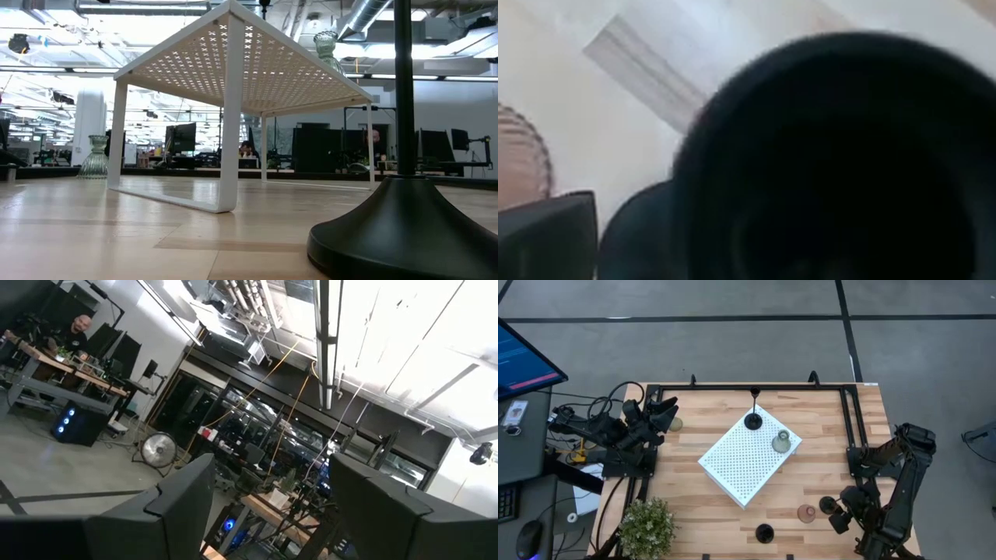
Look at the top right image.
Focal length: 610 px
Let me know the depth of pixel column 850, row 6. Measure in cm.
roughly 27.6 centimetres

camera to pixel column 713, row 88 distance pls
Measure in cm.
roughly 25.8 centimetres

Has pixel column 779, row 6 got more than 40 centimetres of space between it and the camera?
no

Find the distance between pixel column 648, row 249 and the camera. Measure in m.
roughly 0.234 metres

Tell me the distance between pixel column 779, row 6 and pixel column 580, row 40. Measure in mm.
roughly 88 millimetres

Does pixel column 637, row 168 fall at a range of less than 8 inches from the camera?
no

